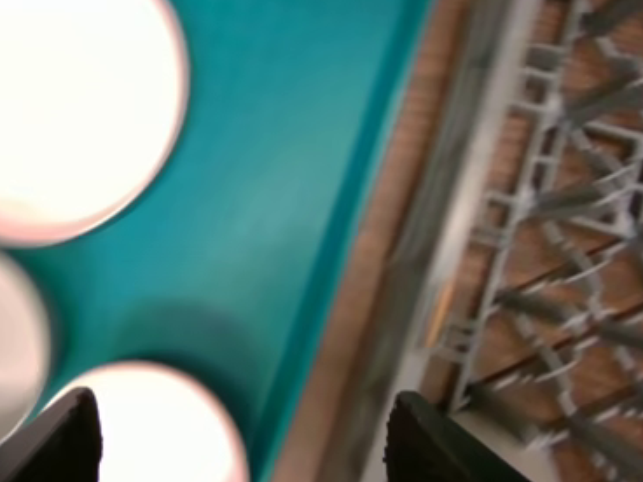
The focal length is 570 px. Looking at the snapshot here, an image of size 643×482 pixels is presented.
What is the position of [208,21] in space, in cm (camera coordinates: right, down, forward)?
(-6.9, -13.5, 33.6)

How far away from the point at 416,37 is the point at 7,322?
0.975 ft

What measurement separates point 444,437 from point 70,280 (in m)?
0.308

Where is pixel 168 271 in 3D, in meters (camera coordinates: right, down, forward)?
(-0.093, 0.019, 0.336)

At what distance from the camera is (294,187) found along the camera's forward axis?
1.103 ft

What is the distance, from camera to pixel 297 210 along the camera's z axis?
336 millimetres

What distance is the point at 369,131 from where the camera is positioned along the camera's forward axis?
1.086 feet

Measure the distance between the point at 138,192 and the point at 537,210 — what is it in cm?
22.3

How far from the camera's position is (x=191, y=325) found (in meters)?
0.336

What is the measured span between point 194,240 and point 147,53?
11.7 cm

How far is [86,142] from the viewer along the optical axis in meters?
0.332

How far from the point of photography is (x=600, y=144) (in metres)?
0.328

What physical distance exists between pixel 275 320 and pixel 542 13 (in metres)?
0.231

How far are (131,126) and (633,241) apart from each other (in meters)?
0.286

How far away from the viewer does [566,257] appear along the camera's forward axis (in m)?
0.330

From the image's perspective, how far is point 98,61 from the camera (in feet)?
1.086

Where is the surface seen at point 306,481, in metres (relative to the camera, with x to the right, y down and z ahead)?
(-0.010, 0.139, 0.338)

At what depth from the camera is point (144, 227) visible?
1.101ft
